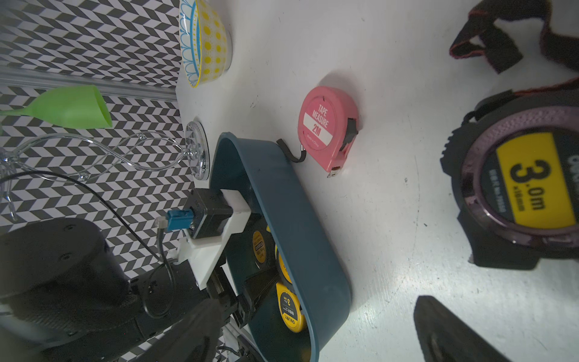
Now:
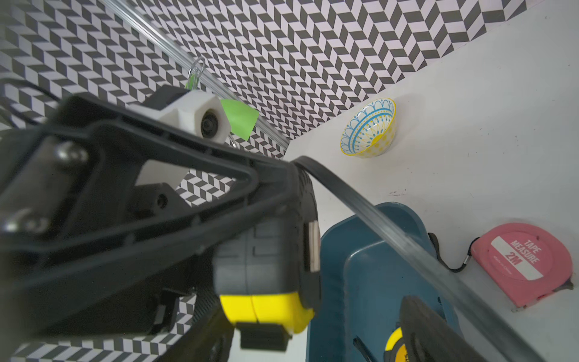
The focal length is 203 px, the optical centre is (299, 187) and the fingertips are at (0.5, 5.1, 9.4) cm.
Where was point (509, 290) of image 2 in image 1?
[321, 161]
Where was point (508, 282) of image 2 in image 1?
[319, 154]
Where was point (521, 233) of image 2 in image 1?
[315, 100]
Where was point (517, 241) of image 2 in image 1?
[314, 110]
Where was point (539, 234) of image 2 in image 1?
[323, 93]
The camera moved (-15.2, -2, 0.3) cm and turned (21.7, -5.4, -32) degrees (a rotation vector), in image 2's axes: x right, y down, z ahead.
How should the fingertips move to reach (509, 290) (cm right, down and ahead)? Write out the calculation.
In image 1: (321, 161)
Lens distortion: small
Corrected for the turn = (321, 161) rotated by (-21.7, 5.4, 32) degrees = (330, 258)
Parallax in x = 330 − 509 = -179 px
Pixels from centre = 330 − 299 = 31 px
Depth = (focal length × move right − pixels from centre × move ahead) / parallax = (203 × (-15.2) − 31 × 0.3) / (-179) = (-3085.6 − 9.3) / (-179) = -3094.9 / (-179) = 17.3 cm
Right of the camera ≈ 17.9 cm
Down from the camera ≈ 8.3 cm
From the fingertips = (right, down, depth) − fingertips = (17.9, 8.3, 17.3) − (0.5, 5.1, 9.4) = (17.4, 3.2, 7.9) cm
Is that point where the fingertips would close? no
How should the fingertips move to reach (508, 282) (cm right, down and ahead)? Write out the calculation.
In image 1: (319, 154)
Lens distortion: small
Corrected for the turn = (319, 154) rotated by (-21.7, 5.4, 32) degrees = (332, 250)
Parallax in x = 332 − 508 = -176 px
Pixels from centre = 332 − 299 = 33 px
Depth = (focal length × move right − pixels from centre × move ahead) / parallax = (203 × (-15.2) − 33 × 0.3) / (-176) = (-3085.6 − 9.9) / (-176) = -3095.5 / (-176) = 17.6 cm
Right of the camera ≈ 18.2 cm
Down from the camera ≈ 7.7 cm
From the fingertips = (right, down, depth) − fingertips = (18.2, 7.7, 17.6) − (0.5, 5.1, 9.4) = (17.7, 2.6, 8.2) cm
Is that point where the fingertips would close? no
